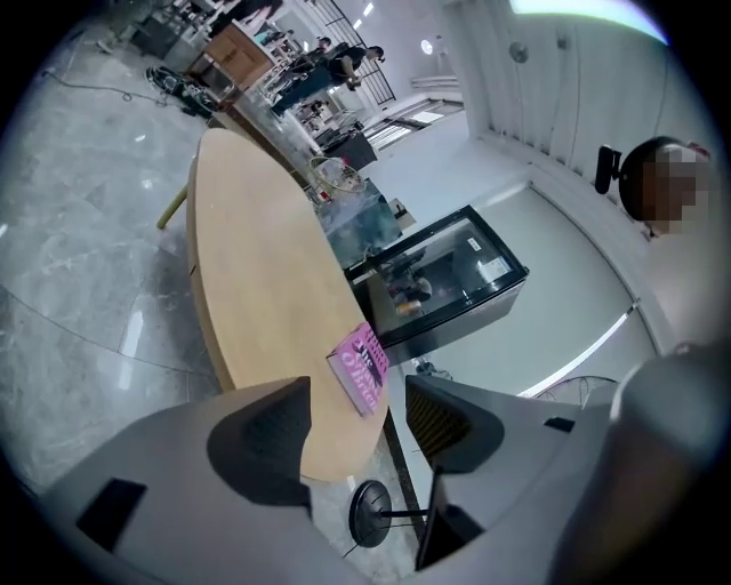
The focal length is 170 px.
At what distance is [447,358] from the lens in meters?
1.312

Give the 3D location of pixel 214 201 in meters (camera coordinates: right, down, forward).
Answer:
(-0.275, -0.167, 0.238)

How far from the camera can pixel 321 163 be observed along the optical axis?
5.940ft

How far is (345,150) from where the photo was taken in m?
2.060

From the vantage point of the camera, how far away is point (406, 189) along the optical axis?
6.771 feet

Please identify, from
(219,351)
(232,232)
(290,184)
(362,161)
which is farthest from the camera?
(362,161)

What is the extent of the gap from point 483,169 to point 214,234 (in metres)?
2.590

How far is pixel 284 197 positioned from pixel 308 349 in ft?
1.649

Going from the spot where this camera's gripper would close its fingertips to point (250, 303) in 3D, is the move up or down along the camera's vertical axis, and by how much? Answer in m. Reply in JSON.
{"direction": "up", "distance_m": 0.036}

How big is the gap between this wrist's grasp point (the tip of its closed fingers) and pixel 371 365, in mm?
356

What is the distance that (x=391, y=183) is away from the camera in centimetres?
226.9

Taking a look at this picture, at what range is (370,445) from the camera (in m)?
0.305

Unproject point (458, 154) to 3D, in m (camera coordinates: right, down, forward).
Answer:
(1.342, -1.934, 1.865)

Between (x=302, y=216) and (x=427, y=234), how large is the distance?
0.506 m

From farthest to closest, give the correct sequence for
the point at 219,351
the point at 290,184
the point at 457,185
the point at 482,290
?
the point at 457,185
the point at 290,184
the point at 482,290
the point at 219,351

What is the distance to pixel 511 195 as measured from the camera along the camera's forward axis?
1482mm

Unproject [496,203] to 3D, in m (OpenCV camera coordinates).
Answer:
(1.511, -1.002, 1.549)

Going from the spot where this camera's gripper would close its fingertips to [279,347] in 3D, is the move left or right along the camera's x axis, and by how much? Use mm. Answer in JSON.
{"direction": "left", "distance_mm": 141}

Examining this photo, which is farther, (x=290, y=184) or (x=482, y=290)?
(x=290, y=184)

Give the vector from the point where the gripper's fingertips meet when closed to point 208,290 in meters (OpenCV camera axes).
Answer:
(-0.213, -0.055, 0.074)

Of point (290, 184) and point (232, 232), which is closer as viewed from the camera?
point (232, 232)

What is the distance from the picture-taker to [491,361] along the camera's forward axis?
1131 millimetres

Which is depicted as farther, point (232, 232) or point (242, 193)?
point (242, 193)

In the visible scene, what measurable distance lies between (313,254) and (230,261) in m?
0.297

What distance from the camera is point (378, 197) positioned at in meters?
1.368

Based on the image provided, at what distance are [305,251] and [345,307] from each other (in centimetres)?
20.8

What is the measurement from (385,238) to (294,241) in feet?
4.519
